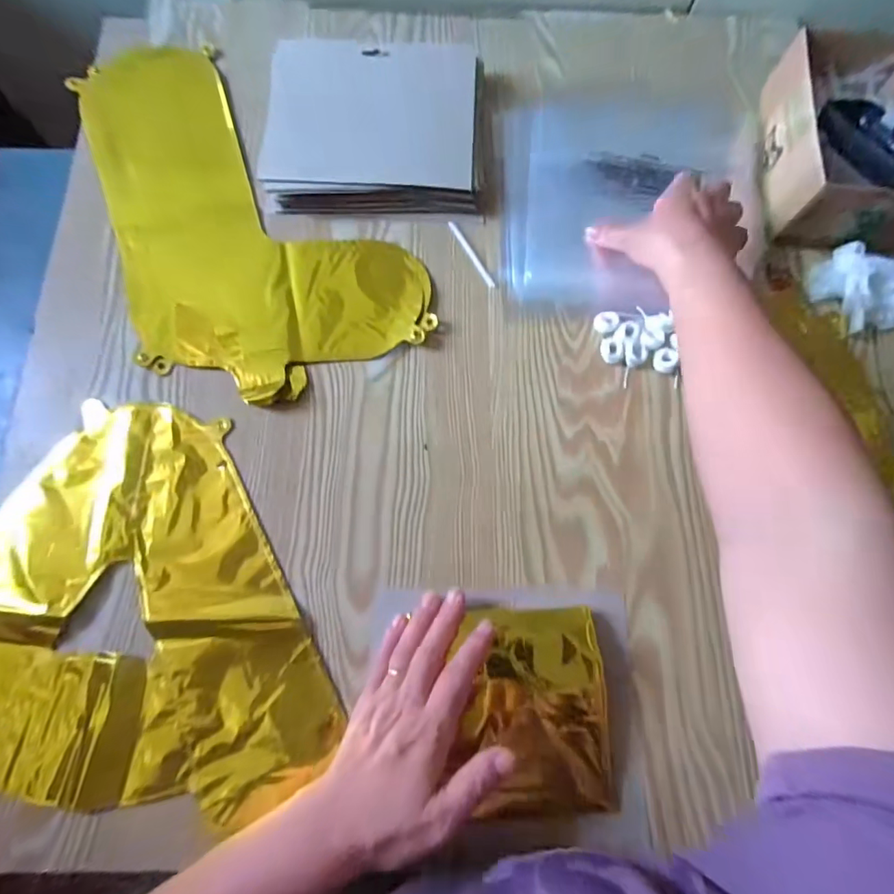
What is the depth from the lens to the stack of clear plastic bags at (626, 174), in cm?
46.5
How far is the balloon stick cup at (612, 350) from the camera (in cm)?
41.6
